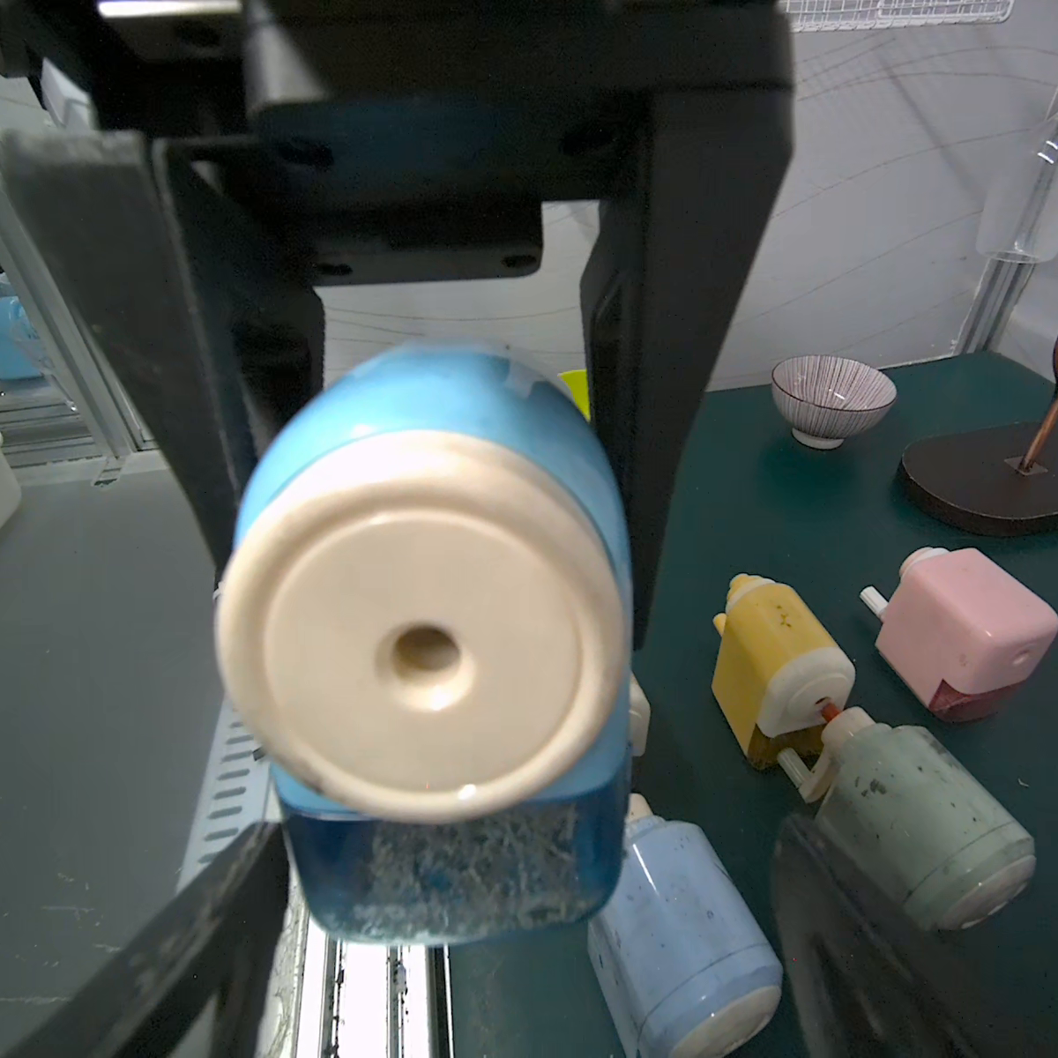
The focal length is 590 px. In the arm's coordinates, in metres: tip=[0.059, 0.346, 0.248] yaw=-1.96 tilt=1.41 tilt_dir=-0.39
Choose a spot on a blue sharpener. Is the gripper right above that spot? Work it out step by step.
Blue sharpener: at (479, 549)
Spot straight below the gripper: (526, 855)
Offset right in the image ≈ -0.004 m
Offset up in the image ≈ -0.001 m
Image right, in the arm's axes = (cos(yaw), sin(yaw)) = (cos(-1.96), sin(-1.96)) = (-0.379, -0.925)
Image up, in the arm's axes = (-sin(yaw), cos(yaw)) = (0.925, -0.379)
Move = offset right × image right + offset up × image up = -0.004 × (-0.379, -0.925) + (-0.001) × (0.925, -0.379) = (0.001, 0.004) m
New position = tip + move = (0.059, 0.346) + (0.001, 0.004) = (0.060, 0.350) m
Distance to move = √(0.001² + 0.004²) = 0.004 m
Lined up (within 0.02 m)? 0.004 < 0.02, so yes
